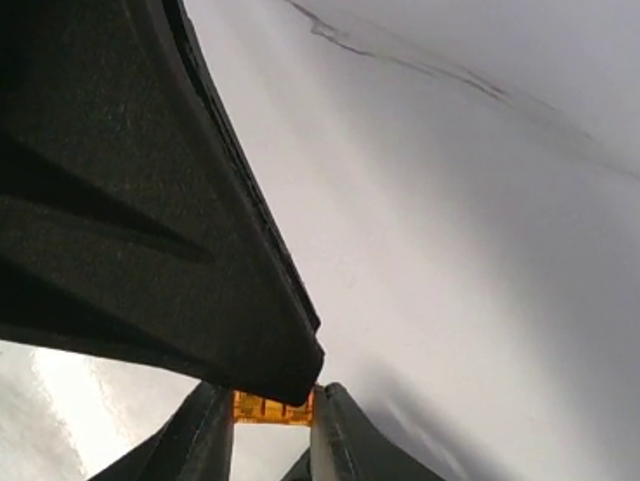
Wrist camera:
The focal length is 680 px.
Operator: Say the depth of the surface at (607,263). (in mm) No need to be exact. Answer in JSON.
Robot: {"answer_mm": 287}
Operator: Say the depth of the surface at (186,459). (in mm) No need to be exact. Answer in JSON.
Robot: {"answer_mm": 93}
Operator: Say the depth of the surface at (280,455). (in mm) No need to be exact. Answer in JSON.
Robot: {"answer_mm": 287}
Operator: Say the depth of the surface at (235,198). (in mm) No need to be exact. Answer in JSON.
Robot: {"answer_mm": 114}
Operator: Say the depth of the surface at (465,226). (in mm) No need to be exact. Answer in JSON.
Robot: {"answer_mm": 299}
